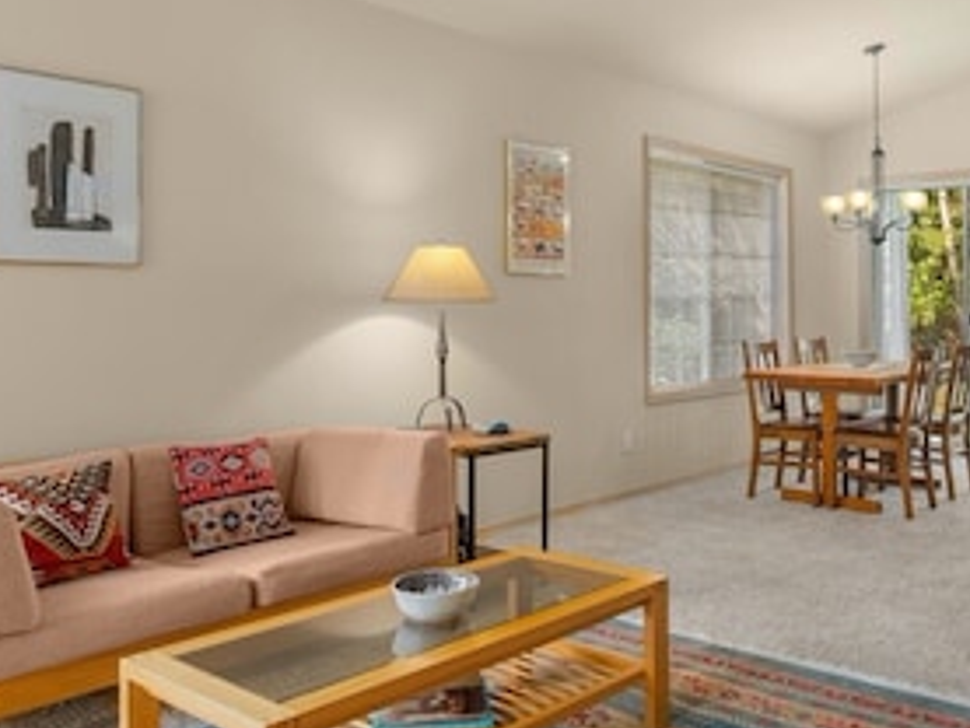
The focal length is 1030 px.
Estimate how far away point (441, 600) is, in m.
2.390
